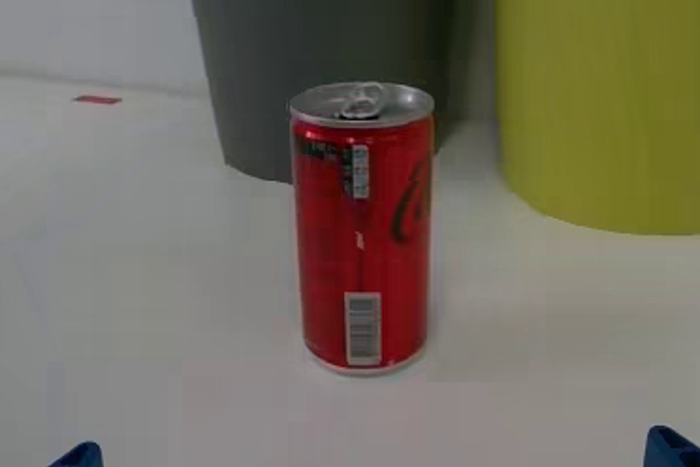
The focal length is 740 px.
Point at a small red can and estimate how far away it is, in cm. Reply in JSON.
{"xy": [360, 172], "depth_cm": 24.9}
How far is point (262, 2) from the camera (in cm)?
42.1
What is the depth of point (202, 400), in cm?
28.2
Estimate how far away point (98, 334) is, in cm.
32.3
